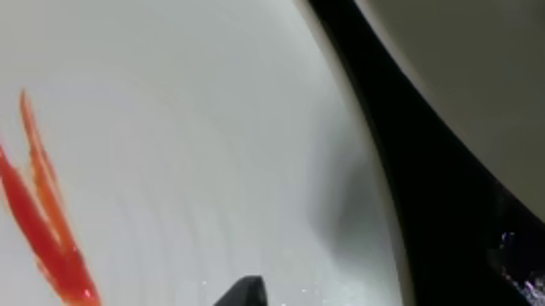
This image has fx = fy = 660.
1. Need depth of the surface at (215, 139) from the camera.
I'd estimate 4.6 in.
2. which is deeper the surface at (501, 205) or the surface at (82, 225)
The surface at (82, 225), I'd say.
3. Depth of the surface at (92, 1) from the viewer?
4.9 in or so.
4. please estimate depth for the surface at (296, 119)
Roughly 4.1 in.
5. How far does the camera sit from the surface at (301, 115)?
Maybe 4.1 in.
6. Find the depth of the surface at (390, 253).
Its depth is about 3.9 in.
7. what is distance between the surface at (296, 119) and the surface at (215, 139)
My estimate is 0.7 in.
